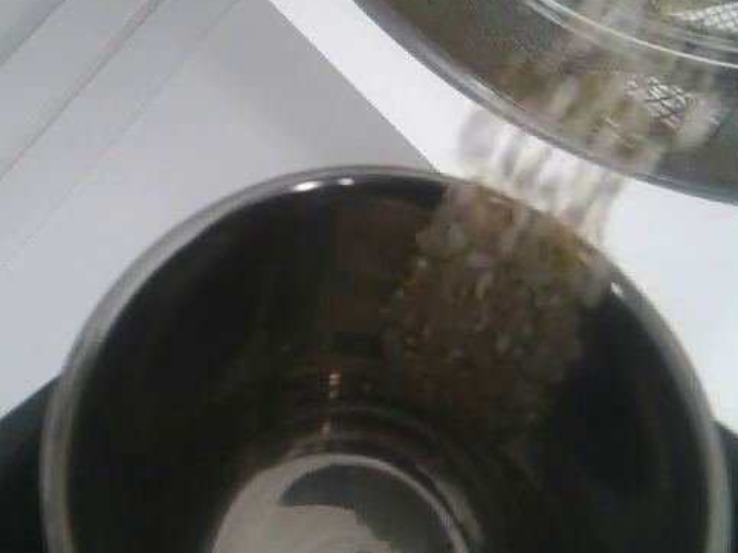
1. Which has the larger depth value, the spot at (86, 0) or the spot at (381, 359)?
The spot at (86, 0) is farther.
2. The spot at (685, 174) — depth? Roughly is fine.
Roughly 0.19 m.
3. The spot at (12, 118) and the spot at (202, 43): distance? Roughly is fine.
Roughly 0.20 m.
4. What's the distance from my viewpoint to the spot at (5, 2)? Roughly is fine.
Around 0.67 m.
